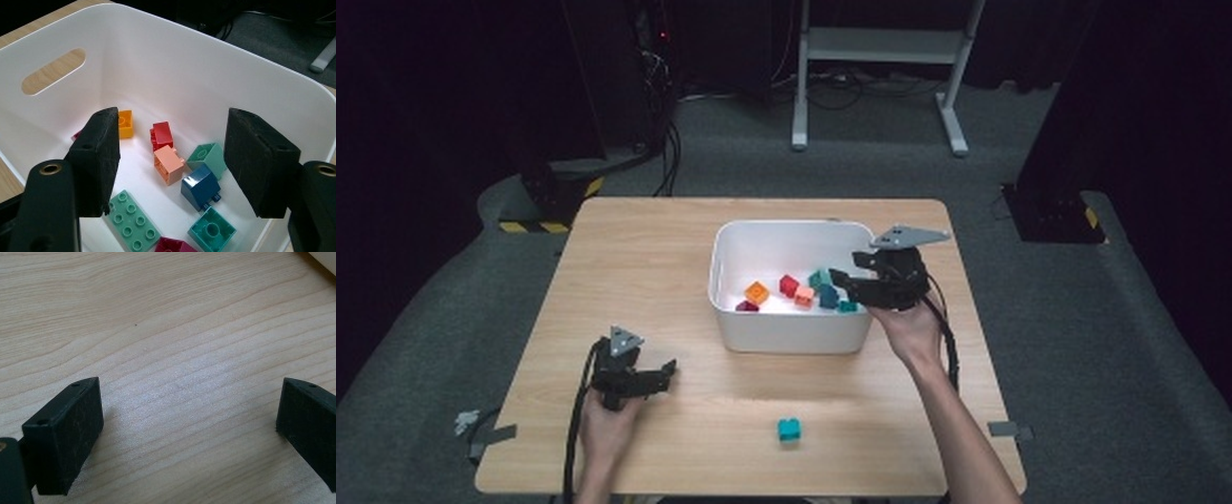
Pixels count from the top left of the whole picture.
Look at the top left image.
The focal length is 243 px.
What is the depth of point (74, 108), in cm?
31.9
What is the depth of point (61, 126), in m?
0.315
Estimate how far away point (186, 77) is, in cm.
26.4
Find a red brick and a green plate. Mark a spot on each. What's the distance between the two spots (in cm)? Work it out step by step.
Red brick: pixel (162, 136), depth ≈ 28.5 cm
Green plate: pixel (132, 222), depth ≈ 24.5 cm
Offset in the image plane ≈ 9.1 cm
Depth offset = 28.5 - 24.5 = 4.0 cm
Total distance = sqrt(offset in the image plane^2 + depth offset^2) = sqrt(9.1^2 + 4.0^2) = 9.9 cm
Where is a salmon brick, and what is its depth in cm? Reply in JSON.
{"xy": [170, 165], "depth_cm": 26.1}
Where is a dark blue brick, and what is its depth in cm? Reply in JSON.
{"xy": [201, 186], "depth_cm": 24.8}
